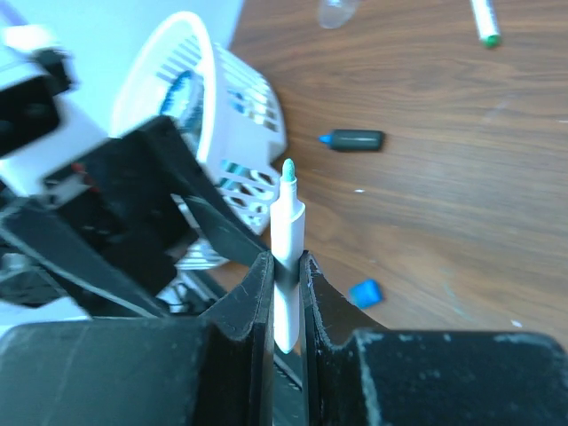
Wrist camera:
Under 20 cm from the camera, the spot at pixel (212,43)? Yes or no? no
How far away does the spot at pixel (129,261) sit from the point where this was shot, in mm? approximately 218 mm
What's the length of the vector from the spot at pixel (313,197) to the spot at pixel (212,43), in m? approximately 0.241 m
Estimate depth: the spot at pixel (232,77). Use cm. approximately 50.1 cm
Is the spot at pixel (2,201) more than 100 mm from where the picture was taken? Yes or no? yes
